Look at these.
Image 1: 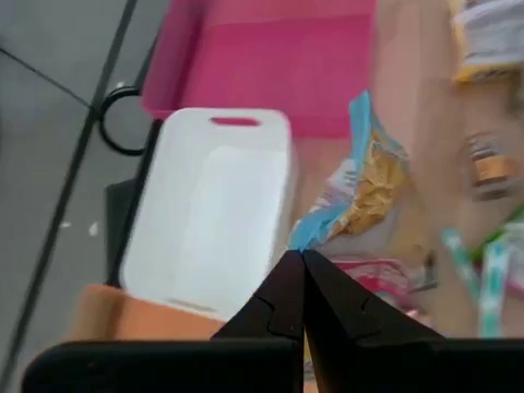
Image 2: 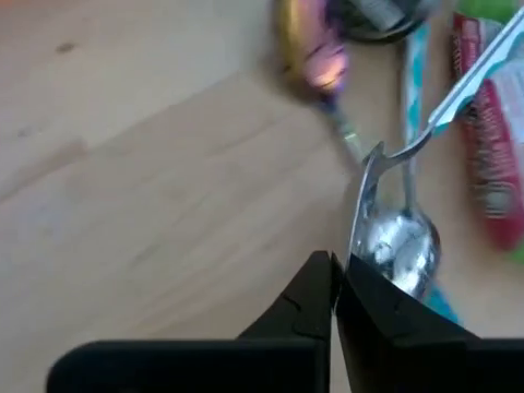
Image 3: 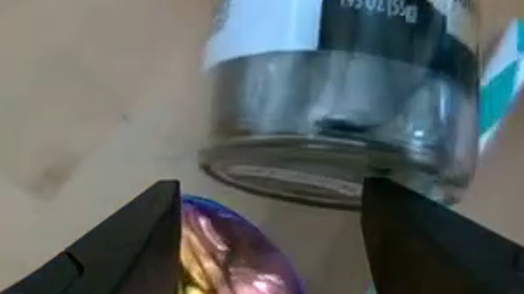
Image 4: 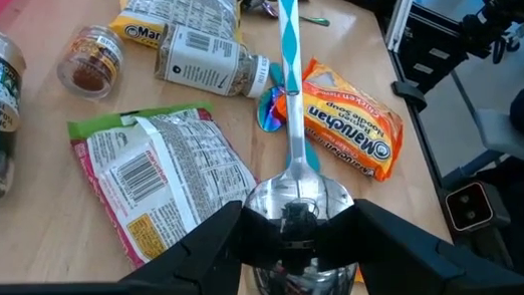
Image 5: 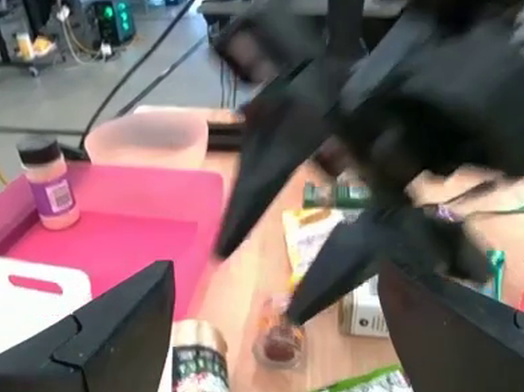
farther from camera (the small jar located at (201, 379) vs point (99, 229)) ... Point (99, 229).
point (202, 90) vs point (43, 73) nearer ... Point (202, 90).
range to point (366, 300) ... 36 cm.
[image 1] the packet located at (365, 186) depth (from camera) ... 12 cm.
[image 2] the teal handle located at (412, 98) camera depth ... 17 cm.
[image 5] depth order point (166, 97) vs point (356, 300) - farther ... Point (166, 97).
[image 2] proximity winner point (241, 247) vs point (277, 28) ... Point (241, 247).
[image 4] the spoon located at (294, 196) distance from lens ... 10 cm.
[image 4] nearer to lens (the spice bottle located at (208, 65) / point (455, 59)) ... The spice bottle located at (208, 65).
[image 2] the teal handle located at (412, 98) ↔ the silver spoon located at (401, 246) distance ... 8 cm.
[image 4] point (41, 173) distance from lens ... 23 cm.
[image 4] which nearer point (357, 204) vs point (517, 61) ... Point (357, 204).
